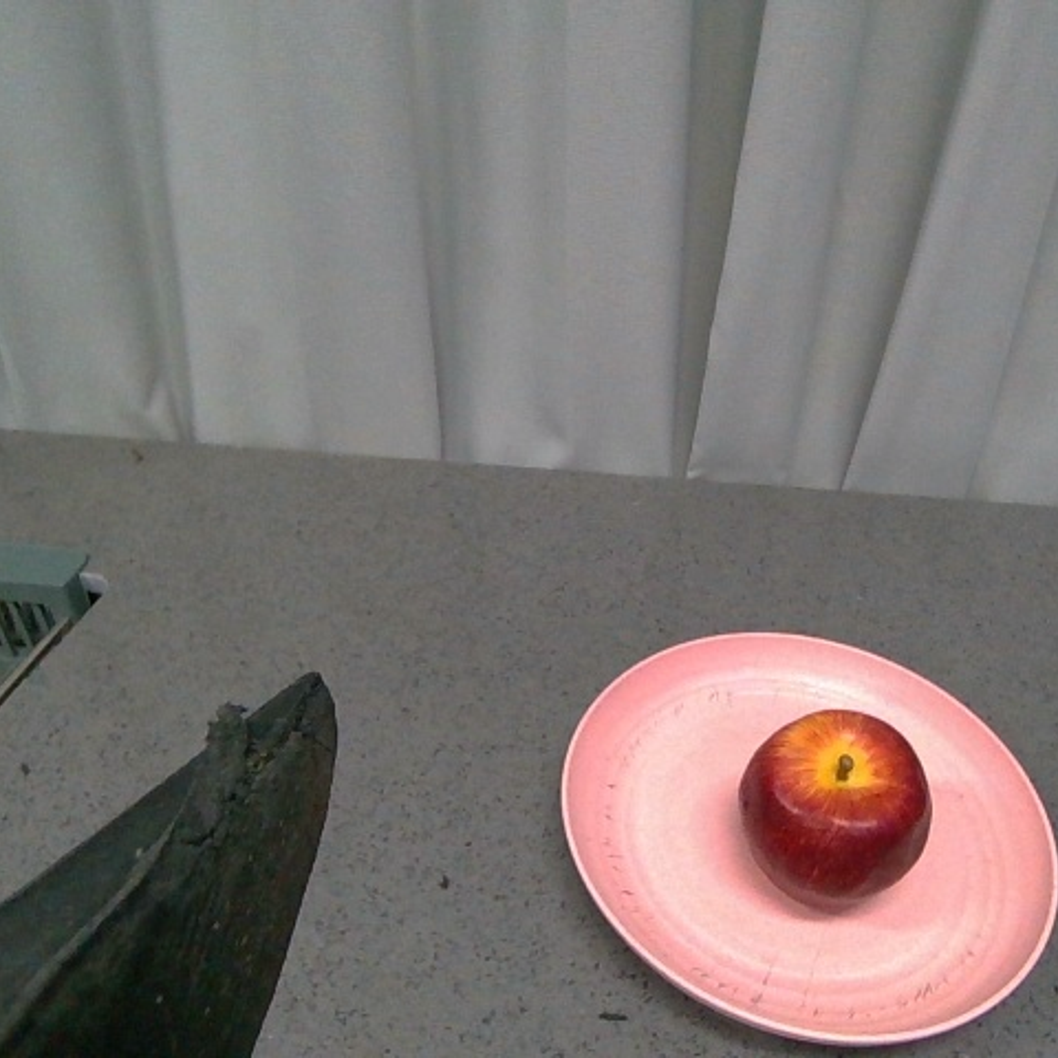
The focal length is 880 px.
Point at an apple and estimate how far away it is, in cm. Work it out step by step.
Location: (836, 794)
Edges: (750, 846), (920, 767)
Span in pixels = √((920 - 750)² + (846 - 767)²) = 187 px
Real span ≈ 7.8 cm
Depth = focal length · real span / span in pixels = 880 · 7.8 / 187 = 36.7 cm
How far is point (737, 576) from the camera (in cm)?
61.0
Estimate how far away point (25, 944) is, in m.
0.061
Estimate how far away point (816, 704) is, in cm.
48.7
